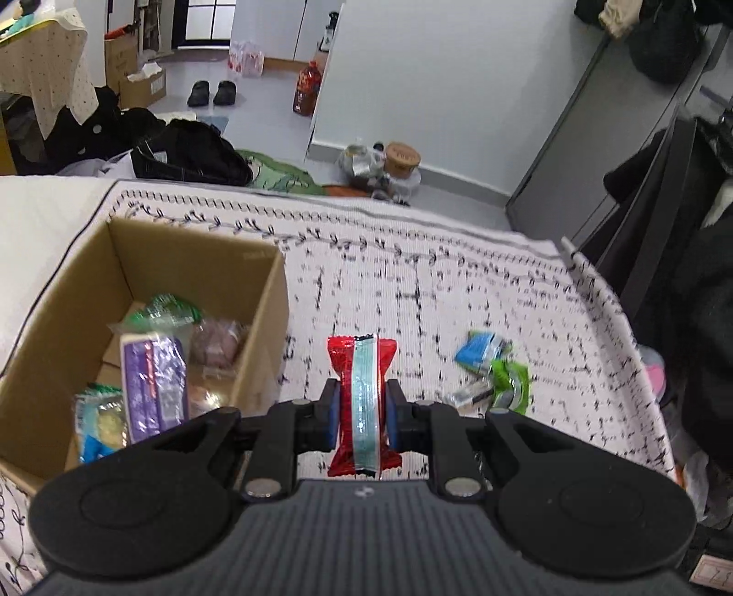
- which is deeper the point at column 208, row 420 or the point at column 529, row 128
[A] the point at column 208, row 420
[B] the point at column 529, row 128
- [B]
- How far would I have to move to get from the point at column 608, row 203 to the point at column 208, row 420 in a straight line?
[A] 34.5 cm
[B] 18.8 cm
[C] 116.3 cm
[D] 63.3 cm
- [C]
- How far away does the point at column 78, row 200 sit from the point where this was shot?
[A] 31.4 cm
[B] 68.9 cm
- [A]
